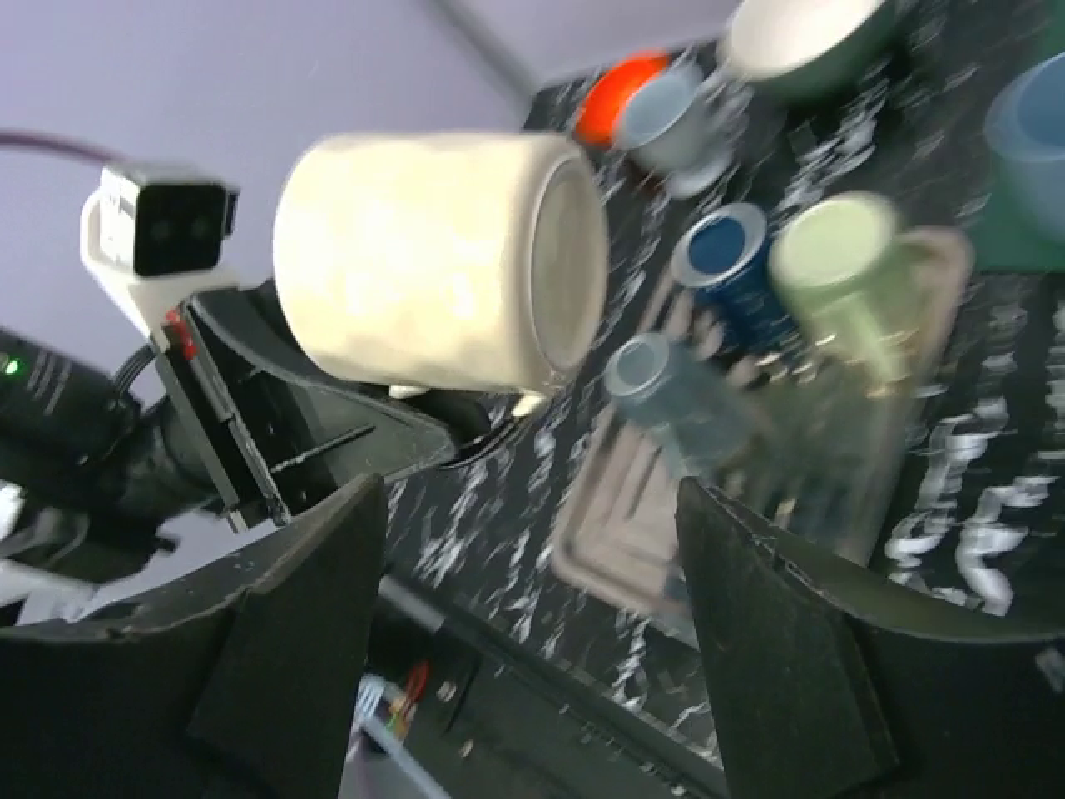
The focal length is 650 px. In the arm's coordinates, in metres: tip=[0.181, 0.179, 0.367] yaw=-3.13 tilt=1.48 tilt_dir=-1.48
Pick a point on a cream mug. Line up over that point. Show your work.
Cream mug: pixel (441, 258)
Spot straight below the gripper: (928, 694)
Offset right in the picture: about -0.014 m
Offset up in the picture: about 0.067 m
Picture right, in the arm's axes = (cos(yaw), sin(yaw)) = (cos(-3.13), sin(-3.13)) = (-1.000, -0.012)
Picture up, in the arm's axes = (-sin(yaw), cos(yaw)) = (0.012, -1.000)
Move = offset right * picture right + offset up * picture up = -0.014 * (-1.000, -0.012) + 0.067 * (0.012, -1.000) = (0.015, -0.067) m
Target = tip + move = (0.181, 0.179) + (0.015, -0.067) = (0.196, 0.112) m
Length of the move = sqrt(0.015^2 + (-0.067)^2) = 0.069 m
Lined up already (within 0.02 m)? 0.069 >= 0.02, so no
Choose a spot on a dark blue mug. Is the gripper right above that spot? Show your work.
Dark blue mug: pixel (719, 262)
Spot straight below the gripper: (928, 694)
Offset right in the picture: about -0.034 m
Offset up in the picture: about 0.298 m
Picture right, in the arm's axes = (cos(yaw), sin(yaw)) = (cos(-3.13), sin(-3.13)) = (-1.000, -0.012)
Picture up, in the arm's axes = (-sin(yaw), cos(yaw)) = (0.012, -1.000)
Move = offset right * picture right + offset up * picture up = -0.034 * (-1.000, -0.012) + 0.298 * (0.012, -1.000) = (0.038, -0.298) m
Target = tip + move = (0.181, 0.179) + (0.038, -0.298) = (0.219, -0.119) m
Length of the move = sqrt(0.038^2 + (-0.298)^2) = 0.300 m
Lined up (within 0.02 m)? 0.300 >= 0.02, so no
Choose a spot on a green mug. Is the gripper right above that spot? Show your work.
Green mug: pixel (844, 262)
Spot straight below the gripper: (928, 694)
Offset right in the picture: about 0.047 m, after correcting for the viewing angle (in raw pixels, the point is left of the landing spot)
Offset up in the picture: about 0.243 m
Picture right, in the arm's axes = (cos(yaw), sin(yaw)) = (cos(-3.13), sin(-3.13)) = (-1.000, -0.012)
Picture up, in the arm's axes = (-sin(yaw), cos(yaw)) = (0.012, -1.000)
Move = offset right * picture right + offset up * picture up = 0.047 * (-1.000, -0.012) + 0.243 * (0.012, -1.000) = (-0.044, -0.244) m
Target = tip + move = (0.181, 0.179) + (-0.044, -0.244) = (0.137, -0.065) m
Length of the move = sqrt((-0.044)^2 + (-0.244)^2) = 0.248 m
Lined up (within 0.02 m)? 0.248 >= 0.02, so no
